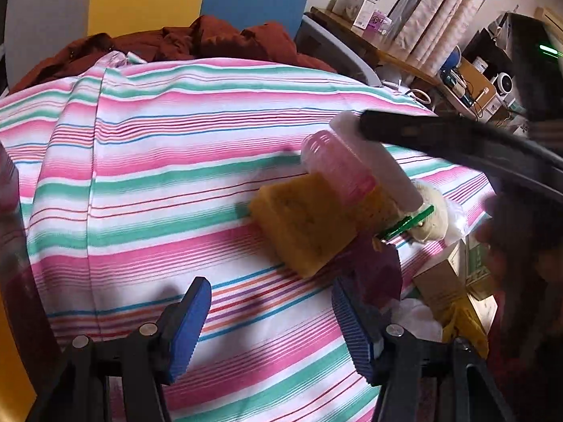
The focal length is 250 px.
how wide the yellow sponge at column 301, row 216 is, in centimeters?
About 6cm across.

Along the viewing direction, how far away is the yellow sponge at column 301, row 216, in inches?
Approximately 7in.

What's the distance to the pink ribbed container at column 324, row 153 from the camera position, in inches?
Roughly 8in.

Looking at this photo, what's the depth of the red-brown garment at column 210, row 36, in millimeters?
Maybe 449mm.

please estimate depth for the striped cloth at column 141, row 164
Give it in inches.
Around 7in.

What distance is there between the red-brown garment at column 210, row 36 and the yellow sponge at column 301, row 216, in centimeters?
53cm or so.

